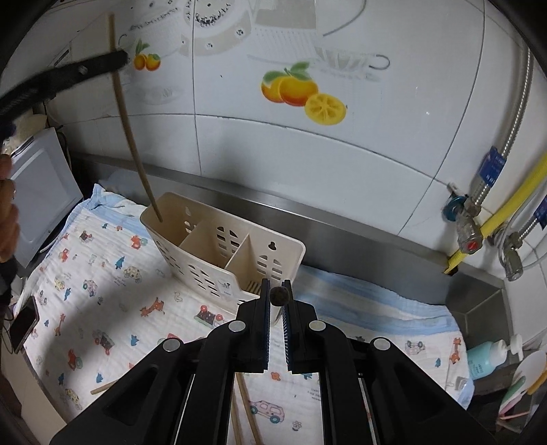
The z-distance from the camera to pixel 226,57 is 180 millimeters.
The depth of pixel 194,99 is 233 millimeters.
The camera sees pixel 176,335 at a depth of 265 millimeters.
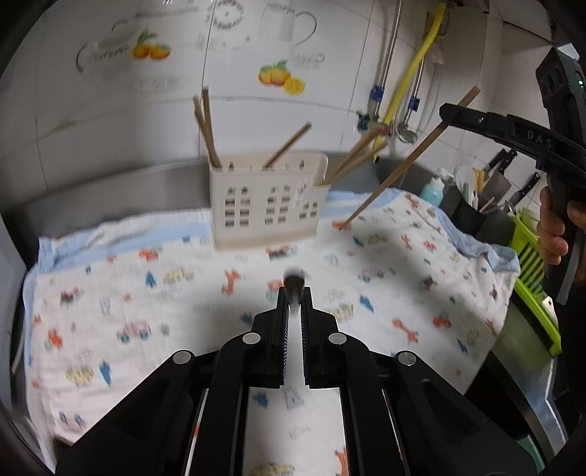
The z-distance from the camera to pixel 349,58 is 366 millimeters.
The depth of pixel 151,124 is 286 millimeters.
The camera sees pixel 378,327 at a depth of 291 millimeters.
